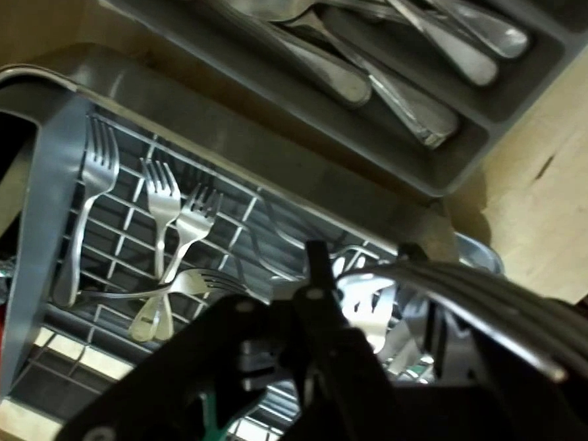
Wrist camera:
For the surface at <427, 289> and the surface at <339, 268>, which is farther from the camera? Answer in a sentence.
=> In terms of distance to the camera, between the surface at <427, 289> and the surface at <339, 268> the larger belongs to the surface at <339, 268>.
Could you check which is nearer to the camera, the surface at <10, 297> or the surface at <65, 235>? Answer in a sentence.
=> Of the surface at <10, 297> and the surface at <65, 235>, nearest the camera position is the surface at <10, 297>.
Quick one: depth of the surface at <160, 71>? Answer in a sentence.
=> The surface at <160, 71> appears at a camera distance of 14.1 inches.
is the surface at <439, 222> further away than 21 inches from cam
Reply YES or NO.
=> NO
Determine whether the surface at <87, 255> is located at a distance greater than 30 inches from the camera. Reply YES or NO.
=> NO
